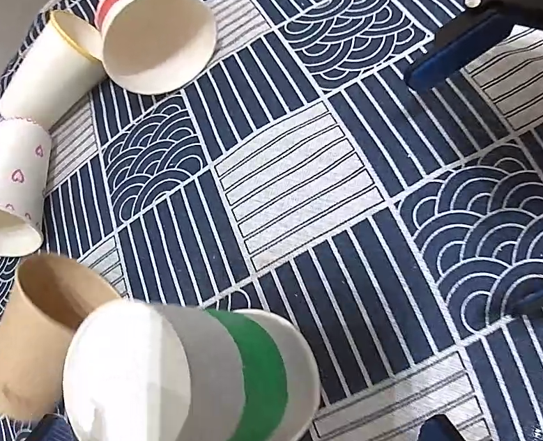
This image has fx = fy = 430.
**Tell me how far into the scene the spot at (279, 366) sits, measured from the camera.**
6.1 in

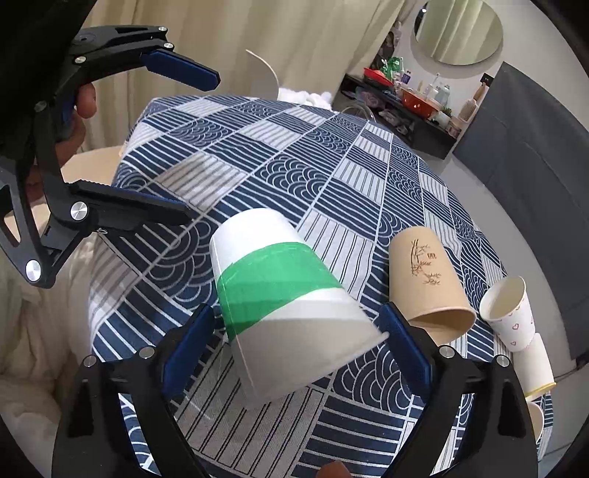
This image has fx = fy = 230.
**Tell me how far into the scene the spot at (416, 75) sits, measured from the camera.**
32.4 in

